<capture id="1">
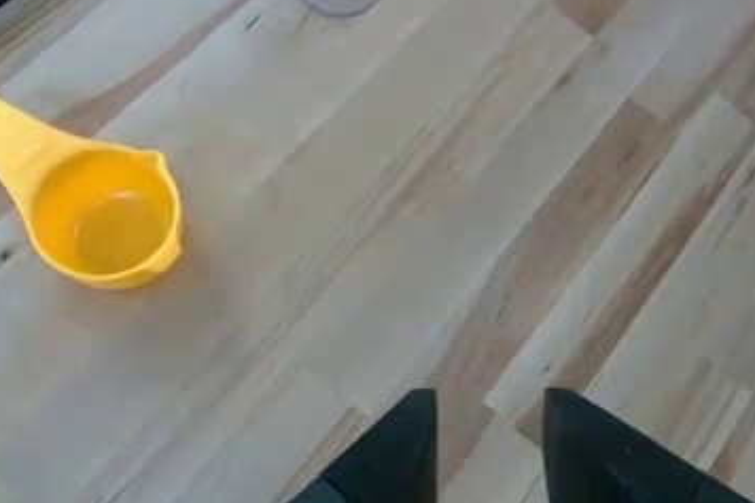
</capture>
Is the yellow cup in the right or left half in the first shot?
Left

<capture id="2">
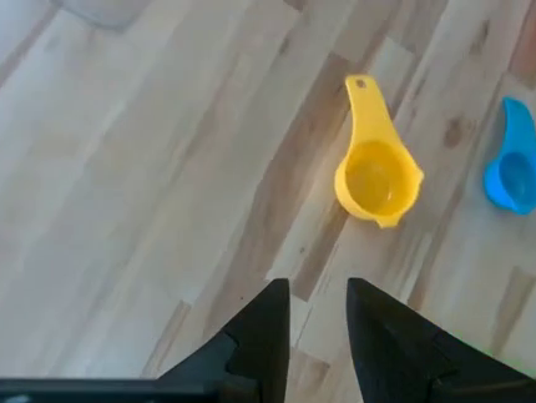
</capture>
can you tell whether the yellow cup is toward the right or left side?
Right

